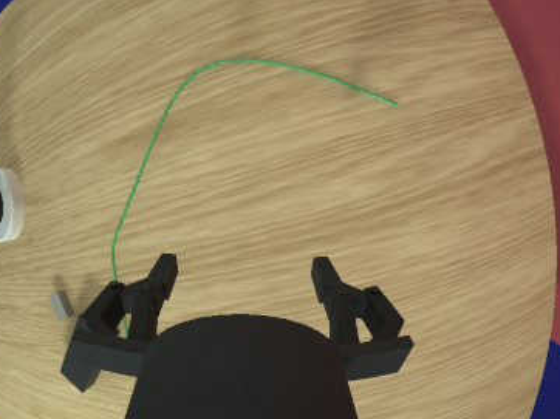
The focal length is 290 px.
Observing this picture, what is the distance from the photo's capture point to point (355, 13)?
18.6 cm

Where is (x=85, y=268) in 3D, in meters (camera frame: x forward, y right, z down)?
(0.231, -0.185, 0.061)

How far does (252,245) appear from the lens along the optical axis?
0.694 ft

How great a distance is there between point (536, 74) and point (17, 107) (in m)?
0.760

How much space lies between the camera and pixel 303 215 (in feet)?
0.675

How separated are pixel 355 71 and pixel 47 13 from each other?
1.220 ft

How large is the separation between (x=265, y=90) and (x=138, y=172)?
12.2 cm

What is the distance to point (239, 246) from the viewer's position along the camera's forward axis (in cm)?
21.3

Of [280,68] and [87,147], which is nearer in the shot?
[280,68]

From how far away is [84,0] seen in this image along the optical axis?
0.206 metres

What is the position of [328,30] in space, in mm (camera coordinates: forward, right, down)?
(190, 41, -136)

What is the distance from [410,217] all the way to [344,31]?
0.148 metres

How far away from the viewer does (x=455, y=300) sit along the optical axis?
7.87 inches

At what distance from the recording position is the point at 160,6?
0.200 meters

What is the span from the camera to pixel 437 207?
195 millimetres

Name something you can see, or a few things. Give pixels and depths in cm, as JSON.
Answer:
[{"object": "block", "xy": [61, 305], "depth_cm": 22.7}]
